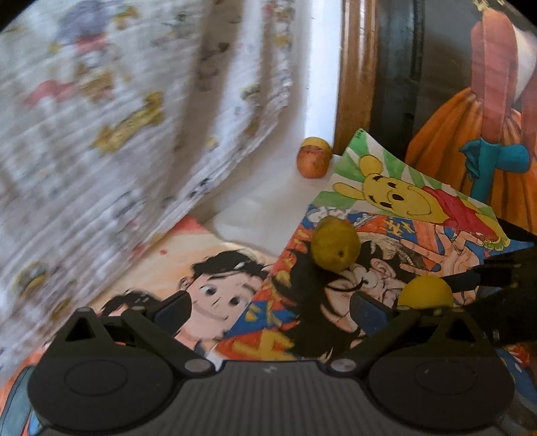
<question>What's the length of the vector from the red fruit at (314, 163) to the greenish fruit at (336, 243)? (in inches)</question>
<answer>approx 9.2 in</answer>
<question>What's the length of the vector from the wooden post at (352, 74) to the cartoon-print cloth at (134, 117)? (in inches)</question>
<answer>approx 17.1 in</answer>
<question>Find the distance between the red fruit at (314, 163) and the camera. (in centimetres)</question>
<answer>Roughly 43.2 cm from the viewpoint.</answer>
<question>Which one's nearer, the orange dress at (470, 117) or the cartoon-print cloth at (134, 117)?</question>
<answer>The cartoon-print cloth.</answer>
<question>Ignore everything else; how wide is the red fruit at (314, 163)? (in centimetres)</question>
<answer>6.3 cm or so.</answer>
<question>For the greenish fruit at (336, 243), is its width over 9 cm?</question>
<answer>no</answer>
